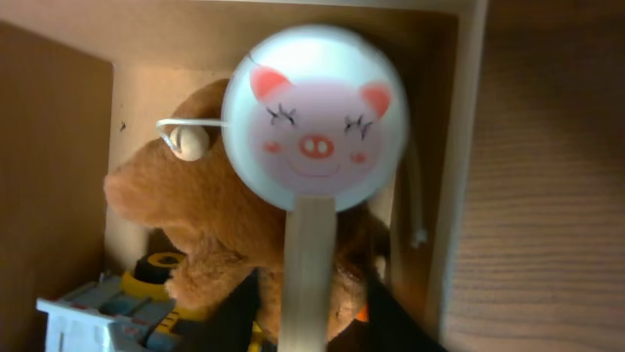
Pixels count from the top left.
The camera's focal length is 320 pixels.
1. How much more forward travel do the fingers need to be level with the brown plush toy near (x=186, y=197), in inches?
0.7 inches
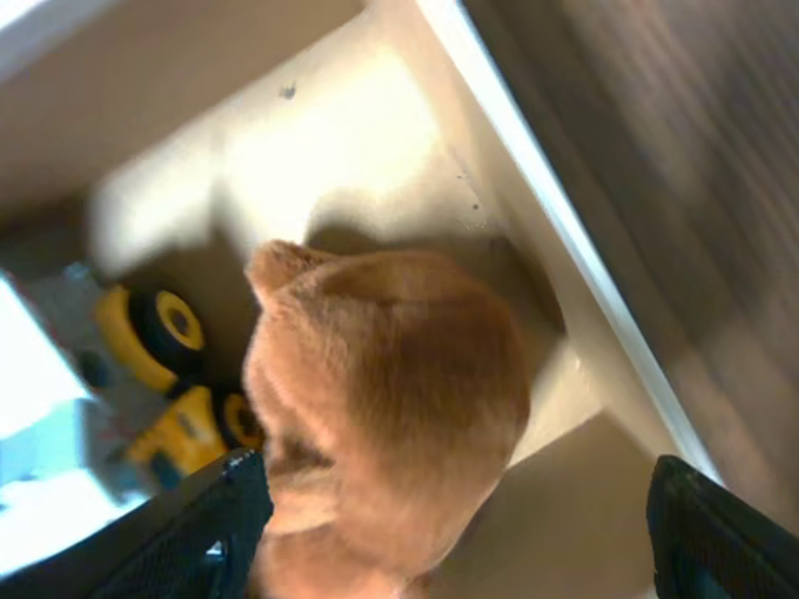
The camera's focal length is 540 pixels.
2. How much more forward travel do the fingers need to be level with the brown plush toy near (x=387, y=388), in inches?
1.7 inches
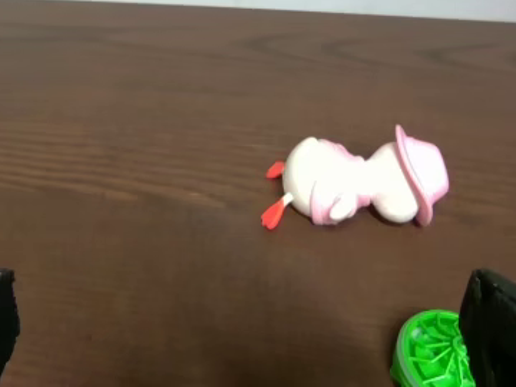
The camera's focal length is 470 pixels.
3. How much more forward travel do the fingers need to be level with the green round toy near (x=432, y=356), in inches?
3.1 inches
